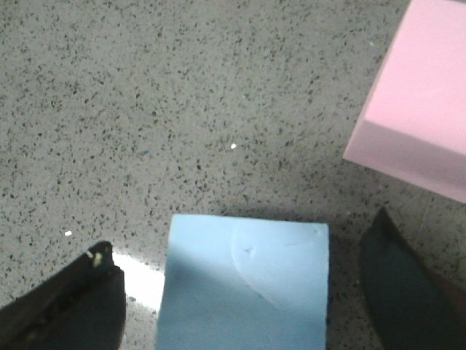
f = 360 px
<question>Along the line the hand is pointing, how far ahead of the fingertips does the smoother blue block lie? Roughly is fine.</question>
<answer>Approximately 1 cm.</answer>
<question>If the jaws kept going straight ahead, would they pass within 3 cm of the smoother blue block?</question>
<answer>yep</answer>
